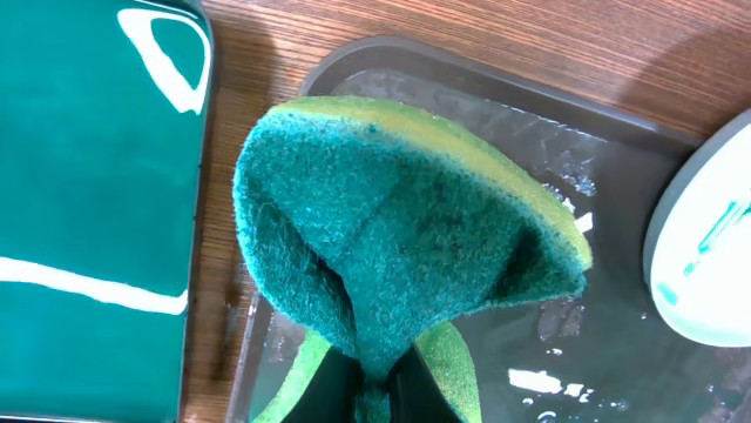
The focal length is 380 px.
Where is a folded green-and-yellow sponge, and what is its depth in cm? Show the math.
Pixel: (399, 235)
Endpoints: (255, 127), (486, 307)
Size in pixels = √((486 - 255)² + (307 - 127)²) = 293 px
Actual size ≈ 5.4 cm
Distance = focal length · actual size / size in pixels = 380 · 5.4 / 293 = 7.0 cm
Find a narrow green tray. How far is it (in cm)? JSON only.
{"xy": [95, 176], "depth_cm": 20.0}
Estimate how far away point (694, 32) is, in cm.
21.5
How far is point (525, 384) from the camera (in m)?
0.277
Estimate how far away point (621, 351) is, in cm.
27.8
